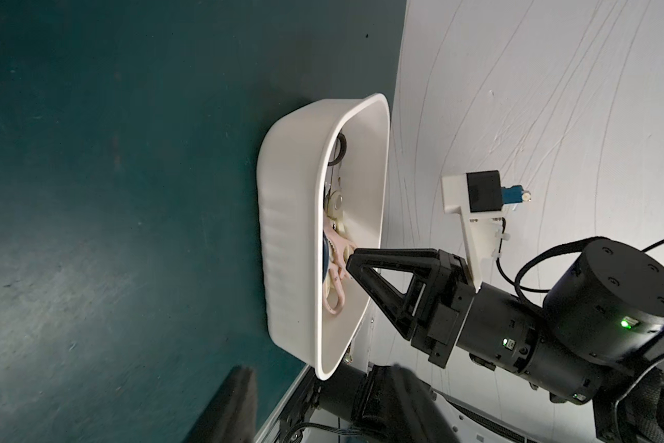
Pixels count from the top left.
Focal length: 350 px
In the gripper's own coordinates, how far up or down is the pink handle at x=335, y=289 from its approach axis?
Down 189 mm.

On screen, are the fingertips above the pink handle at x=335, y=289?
No.

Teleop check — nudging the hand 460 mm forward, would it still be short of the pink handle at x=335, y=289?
No.

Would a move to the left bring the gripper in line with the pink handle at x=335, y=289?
No.

